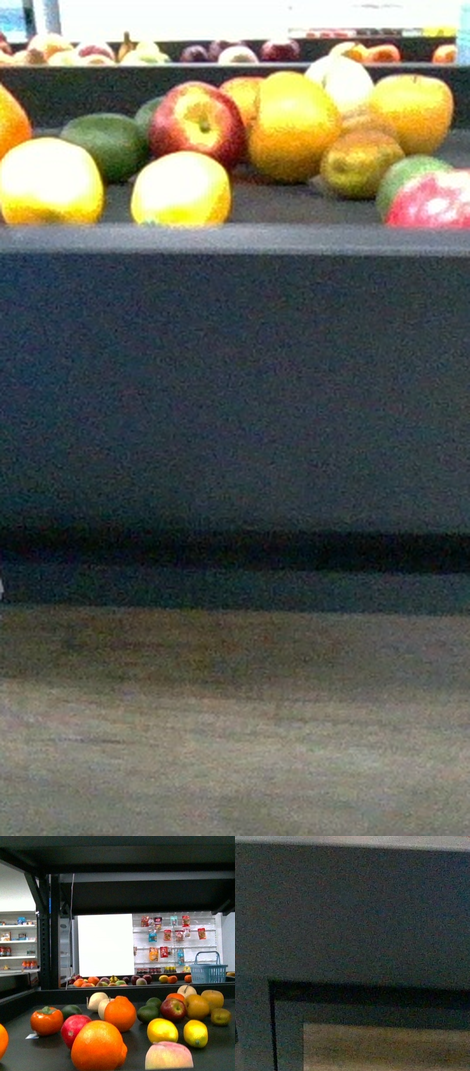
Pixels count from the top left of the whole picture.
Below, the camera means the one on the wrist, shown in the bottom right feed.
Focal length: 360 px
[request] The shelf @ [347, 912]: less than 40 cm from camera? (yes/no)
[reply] yes
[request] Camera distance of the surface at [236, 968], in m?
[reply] roughly 0.209 m
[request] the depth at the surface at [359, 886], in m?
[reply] roughly 0.185 m
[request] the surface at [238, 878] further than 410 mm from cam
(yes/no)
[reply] no
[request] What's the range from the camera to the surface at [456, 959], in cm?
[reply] roughly 21.0 cm
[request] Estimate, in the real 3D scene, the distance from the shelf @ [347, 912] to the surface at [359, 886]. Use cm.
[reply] roughly 1.6 cm
